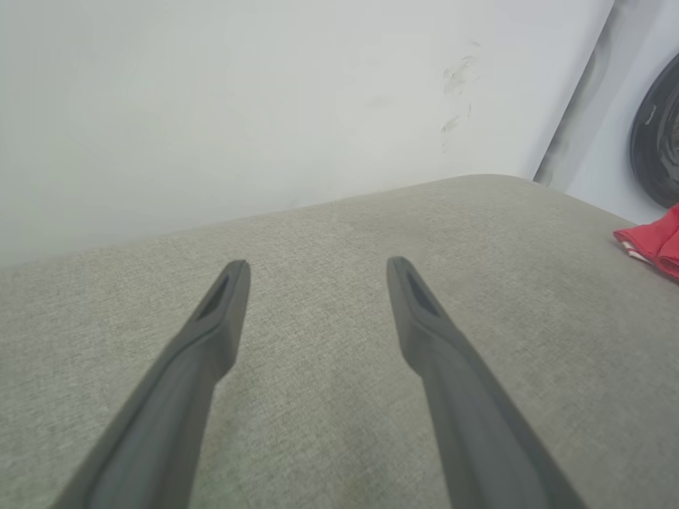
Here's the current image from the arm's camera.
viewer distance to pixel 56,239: 38.0 centimeters
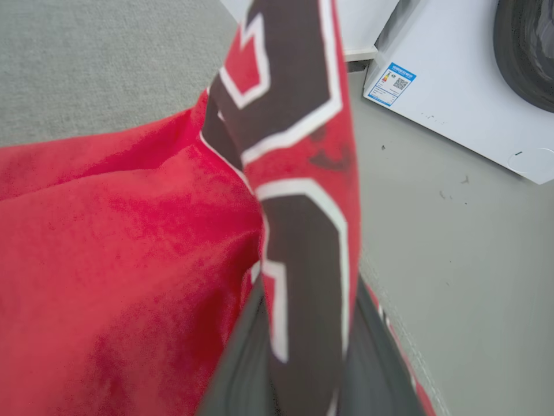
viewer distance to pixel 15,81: 14.7 centimeters
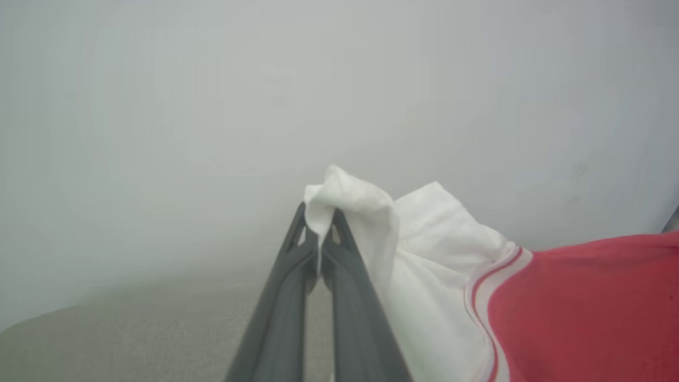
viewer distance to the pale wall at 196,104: 45.5 centimeters
